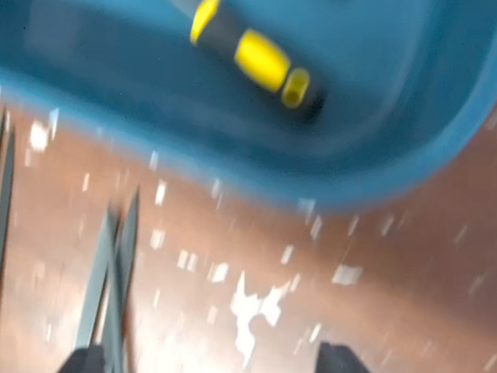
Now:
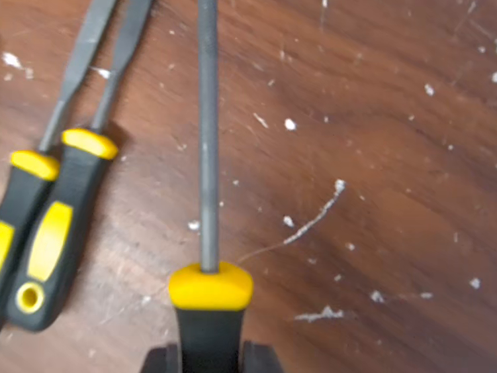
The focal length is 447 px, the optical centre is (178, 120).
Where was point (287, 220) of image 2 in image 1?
out of view
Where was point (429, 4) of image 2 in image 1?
hidden
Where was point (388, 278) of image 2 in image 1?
out of view
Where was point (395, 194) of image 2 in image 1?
out of view
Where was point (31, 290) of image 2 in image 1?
out of view
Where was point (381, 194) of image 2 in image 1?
out of view
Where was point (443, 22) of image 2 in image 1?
out of view
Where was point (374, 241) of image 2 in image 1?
out of view
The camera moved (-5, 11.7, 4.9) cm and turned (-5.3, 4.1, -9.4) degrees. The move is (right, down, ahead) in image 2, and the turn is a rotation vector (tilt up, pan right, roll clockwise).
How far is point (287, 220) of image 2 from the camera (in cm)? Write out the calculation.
Same point in image 1: out of view, so can't triangulate
Depth ≈ 14.5 cm
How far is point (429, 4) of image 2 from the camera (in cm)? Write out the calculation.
Same point in image 1: hidden, so can't triangulate
Depth ≈ 14.4 cm
